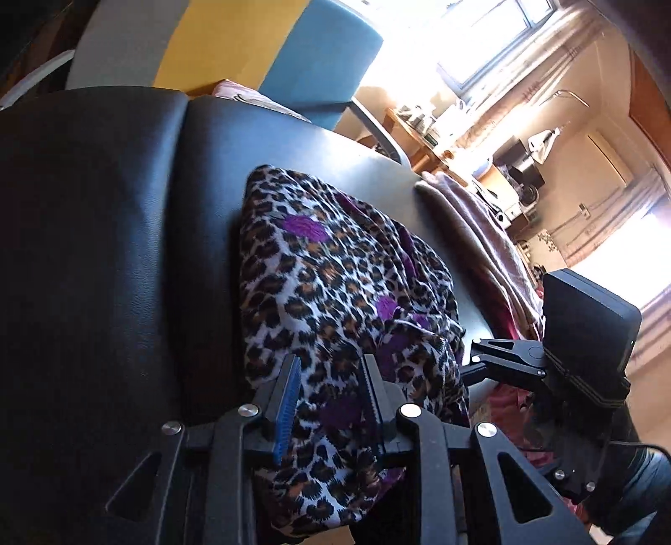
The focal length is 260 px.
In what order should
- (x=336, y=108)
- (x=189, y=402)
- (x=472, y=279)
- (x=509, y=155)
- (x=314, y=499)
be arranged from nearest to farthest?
(x=314, y=499) < (x=189, y=402) < (x=472, y=279) < (x=336, y=108) < (x=509, y=155)

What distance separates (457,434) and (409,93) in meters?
1.594

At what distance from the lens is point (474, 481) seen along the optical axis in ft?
0.165

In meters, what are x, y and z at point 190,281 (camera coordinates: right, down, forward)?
(-0.101, -0.005, 0.165)

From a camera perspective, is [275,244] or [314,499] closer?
[314,499]

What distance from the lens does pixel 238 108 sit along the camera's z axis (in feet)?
1.083

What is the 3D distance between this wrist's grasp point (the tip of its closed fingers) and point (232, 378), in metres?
0.070

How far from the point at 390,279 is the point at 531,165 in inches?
98.62

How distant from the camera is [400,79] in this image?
40.01 inches

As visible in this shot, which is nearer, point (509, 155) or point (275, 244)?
point (275, 244)

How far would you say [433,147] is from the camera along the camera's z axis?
1.118 m

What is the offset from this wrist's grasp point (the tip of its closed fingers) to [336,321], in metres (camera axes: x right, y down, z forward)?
(0.003, -0.016, 0.012)

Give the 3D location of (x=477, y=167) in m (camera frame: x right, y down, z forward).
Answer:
(1.053, -0.864, 1.484)

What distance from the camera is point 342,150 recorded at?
0.439m

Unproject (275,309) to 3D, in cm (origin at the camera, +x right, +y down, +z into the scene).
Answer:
(-2.9, 1.1, 13.3)

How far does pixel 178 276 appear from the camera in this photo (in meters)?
0.162

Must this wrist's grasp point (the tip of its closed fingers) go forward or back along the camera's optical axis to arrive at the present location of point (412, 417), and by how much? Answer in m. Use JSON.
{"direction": "back", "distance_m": 0.059}

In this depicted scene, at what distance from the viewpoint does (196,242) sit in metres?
0.183

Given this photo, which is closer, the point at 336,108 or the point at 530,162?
the point at 336,108

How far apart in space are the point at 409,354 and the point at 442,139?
1.372 metres

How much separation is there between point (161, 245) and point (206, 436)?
0.155 meters

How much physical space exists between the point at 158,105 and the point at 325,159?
11.10 inches

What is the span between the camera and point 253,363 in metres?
0.123

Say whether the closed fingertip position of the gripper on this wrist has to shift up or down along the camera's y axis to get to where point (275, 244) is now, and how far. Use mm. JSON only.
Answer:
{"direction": "up", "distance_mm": 62}

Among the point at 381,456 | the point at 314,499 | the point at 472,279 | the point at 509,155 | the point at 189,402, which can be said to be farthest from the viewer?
the point at 509,155

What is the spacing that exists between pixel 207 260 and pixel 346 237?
11.3cm

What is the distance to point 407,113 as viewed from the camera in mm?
1122
